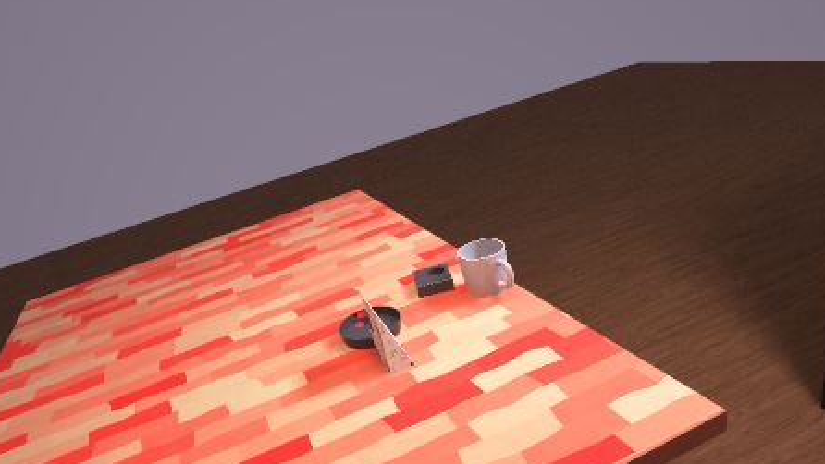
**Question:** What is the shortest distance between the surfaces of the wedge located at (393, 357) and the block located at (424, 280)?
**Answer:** about 13cm

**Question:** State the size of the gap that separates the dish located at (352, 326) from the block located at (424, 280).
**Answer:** about 6cm

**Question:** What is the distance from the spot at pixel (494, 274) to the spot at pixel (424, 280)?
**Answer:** about 12cm

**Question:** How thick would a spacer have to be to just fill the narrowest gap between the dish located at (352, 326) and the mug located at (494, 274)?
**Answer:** about 11cm

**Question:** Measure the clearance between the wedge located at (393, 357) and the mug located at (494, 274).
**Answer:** about 15cm

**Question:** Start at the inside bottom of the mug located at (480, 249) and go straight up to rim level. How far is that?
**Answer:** about 6cm

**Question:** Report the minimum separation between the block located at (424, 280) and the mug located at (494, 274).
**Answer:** about 2cm

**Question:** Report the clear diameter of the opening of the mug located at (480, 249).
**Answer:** about 7cm

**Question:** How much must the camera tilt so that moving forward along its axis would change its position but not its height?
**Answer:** about 20°

